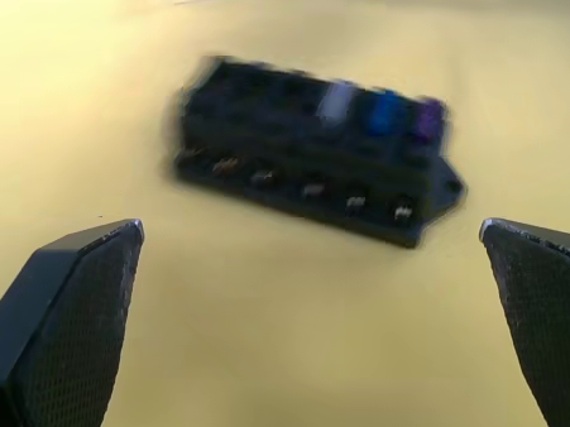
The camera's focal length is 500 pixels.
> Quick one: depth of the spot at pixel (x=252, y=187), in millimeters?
Its depth is about 170 millimeters.
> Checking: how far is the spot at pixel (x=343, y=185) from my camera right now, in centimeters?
That's 16.4 centimeters.
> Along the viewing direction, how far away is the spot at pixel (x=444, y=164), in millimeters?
The depth is 181 millimeters.
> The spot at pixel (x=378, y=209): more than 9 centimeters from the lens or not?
Yep.
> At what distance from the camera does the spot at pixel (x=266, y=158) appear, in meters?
0.168 meters or so.
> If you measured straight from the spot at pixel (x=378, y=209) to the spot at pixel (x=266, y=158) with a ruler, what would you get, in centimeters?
About 4.1 centimeters, straight-line.
